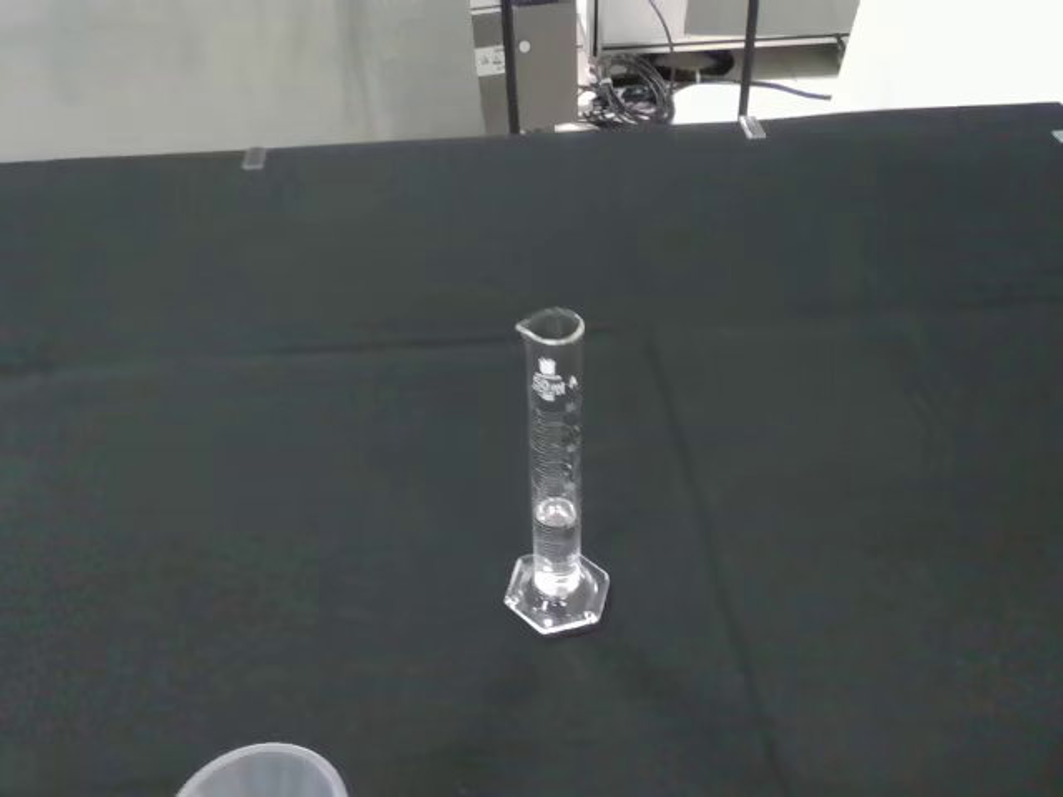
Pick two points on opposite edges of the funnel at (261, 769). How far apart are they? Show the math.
Real size ~ 5.0 cm
Edges: (200, 769), (336, 769)
Apparent size = 336 - 200 = 136 px
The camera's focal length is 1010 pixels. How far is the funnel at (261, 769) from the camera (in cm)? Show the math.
Depth = focal length * real size / apparent size = 1010 * 5.0 / 136 = 37.1 cm
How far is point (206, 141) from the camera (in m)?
2.009
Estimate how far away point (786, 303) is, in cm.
81.0
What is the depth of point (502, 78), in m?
2.160
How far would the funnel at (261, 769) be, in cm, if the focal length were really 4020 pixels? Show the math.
Depth = focal length * real size / apparent size = 4020 * 5.0 / 136 = 147.8 cm
